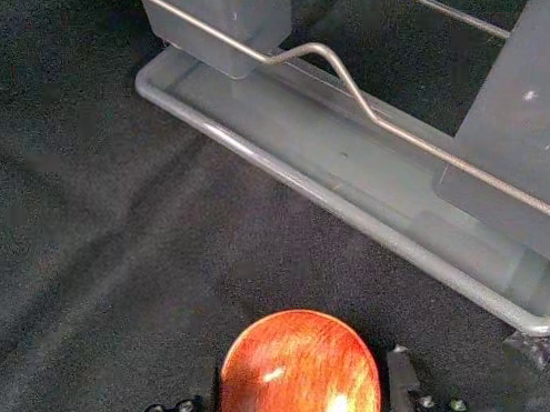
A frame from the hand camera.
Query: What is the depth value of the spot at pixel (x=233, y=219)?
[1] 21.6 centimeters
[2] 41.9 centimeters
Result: 1
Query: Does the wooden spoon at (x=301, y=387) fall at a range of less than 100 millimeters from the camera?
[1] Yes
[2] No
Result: 2
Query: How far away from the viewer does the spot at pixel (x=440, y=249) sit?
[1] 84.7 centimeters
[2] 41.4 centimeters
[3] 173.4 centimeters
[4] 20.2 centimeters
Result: 4
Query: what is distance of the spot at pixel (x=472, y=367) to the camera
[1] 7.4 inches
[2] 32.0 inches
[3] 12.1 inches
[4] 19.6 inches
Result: 1
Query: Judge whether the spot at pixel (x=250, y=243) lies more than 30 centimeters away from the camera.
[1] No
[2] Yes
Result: 1
